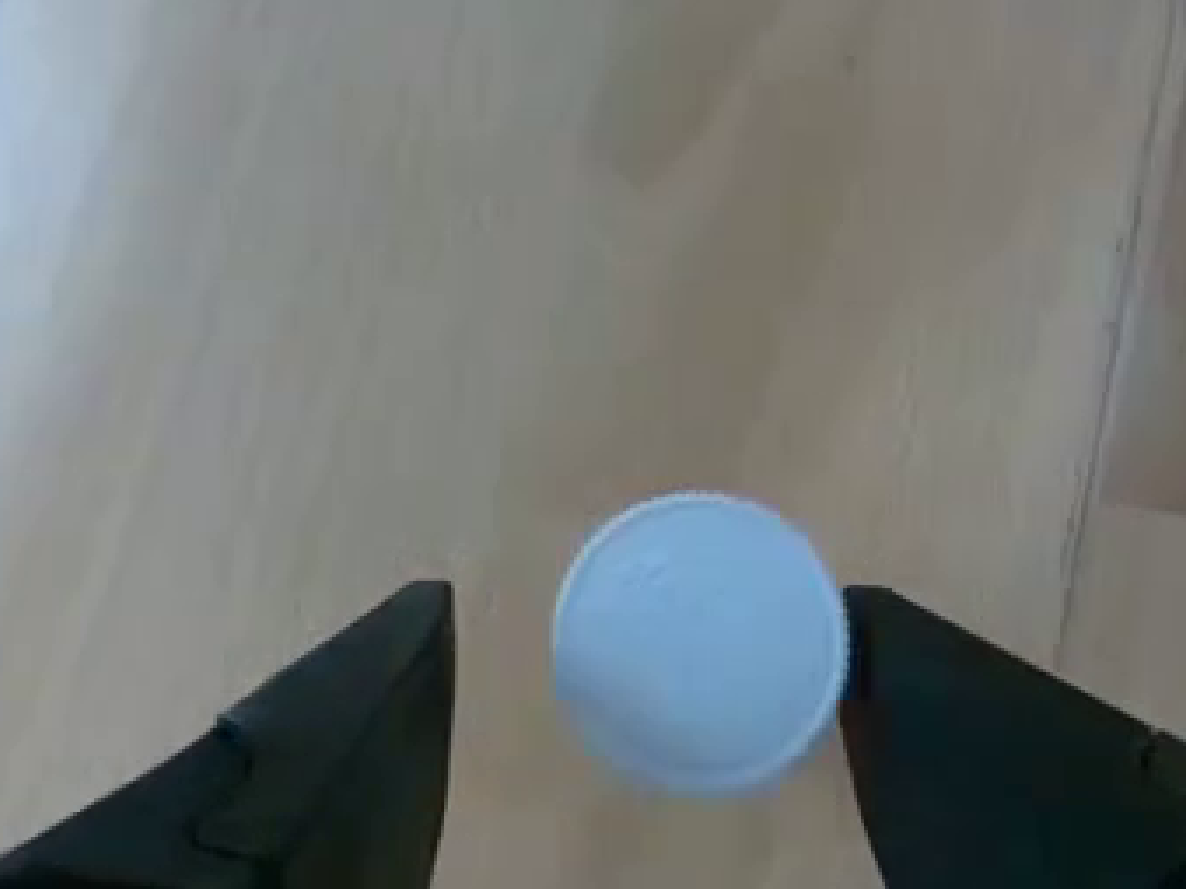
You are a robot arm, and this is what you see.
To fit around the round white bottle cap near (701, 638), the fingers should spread 2.6 cm.
